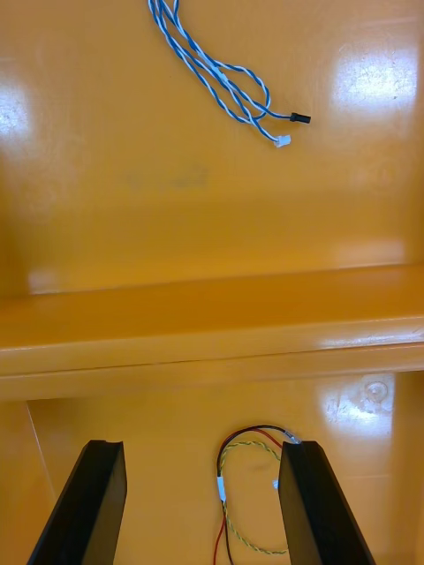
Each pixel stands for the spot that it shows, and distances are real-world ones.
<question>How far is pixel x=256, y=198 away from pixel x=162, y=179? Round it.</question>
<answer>0.06 m.</answer>
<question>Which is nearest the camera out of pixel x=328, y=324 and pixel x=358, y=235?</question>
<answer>Pixel x=328, y=324.</answer>
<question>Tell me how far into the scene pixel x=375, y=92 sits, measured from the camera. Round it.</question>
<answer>0.19 m.</answer>
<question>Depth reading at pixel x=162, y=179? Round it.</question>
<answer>0.20 m.</answer>
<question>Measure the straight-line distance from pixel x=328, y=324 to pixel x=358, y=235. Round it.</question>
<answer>0.08 m.</answer>
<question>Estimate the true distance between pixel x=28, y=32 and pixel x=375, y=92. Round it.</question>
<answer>0.19 m.</answer>
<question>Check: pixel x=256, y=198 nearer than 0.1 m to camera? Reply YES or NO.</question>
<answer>NO.</answer>
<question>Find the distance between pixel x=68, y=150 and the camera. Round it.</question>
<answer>0.20 m.</answer>
